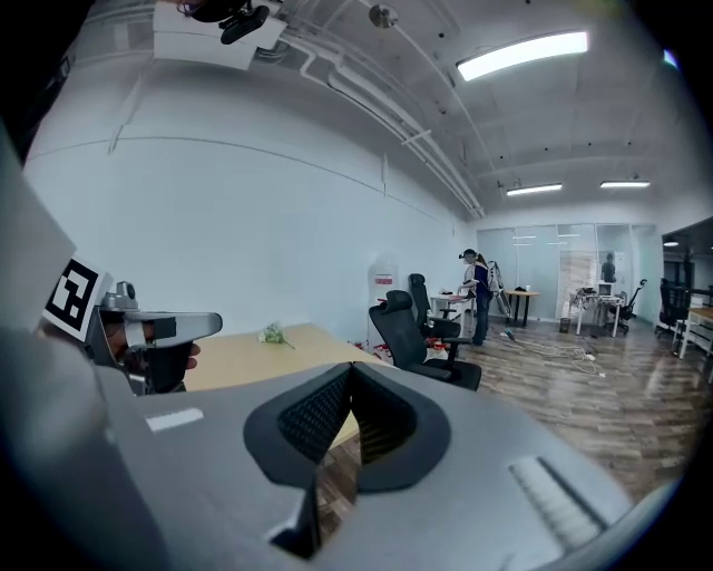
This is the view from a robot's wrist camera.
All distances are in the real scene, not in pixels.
* **spatial distance the point at (401, 282) to the point at (482, 313):** 5.1 ft
* **more distant: the point at (401, 282) or the point at (398, 298):** the point at (401, 282)
* **measured depth of the point at (281, 242):** 4.1 ft
* **the point at (281, 242) distance from the point at (423, 323):** 6.6 ft
* **shallower of the point at (207, 323) and the point at (423, 323):** the point at (207, 323)
* **the point at (429, 311) observed depth:** 7.3 ft
* **the point at (482, 313) depth (from camera):** 7.6 ft
